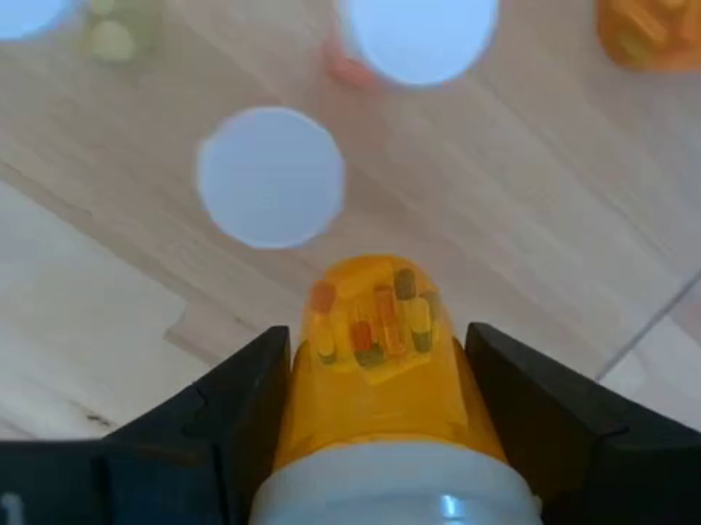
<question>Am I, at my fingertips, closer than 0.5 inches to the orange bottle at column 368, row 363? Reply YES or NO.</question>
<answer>NO</answer>
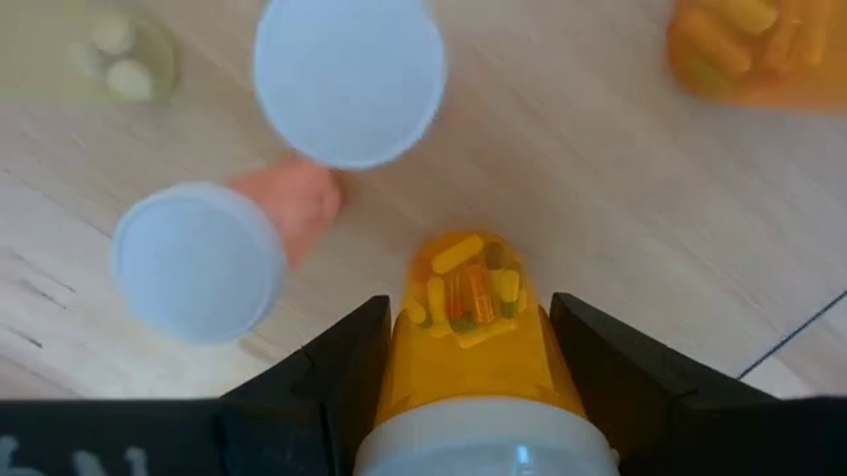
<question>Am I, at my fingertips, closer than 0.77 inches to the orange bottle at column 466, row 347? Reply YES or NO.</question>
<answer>NO</answer>
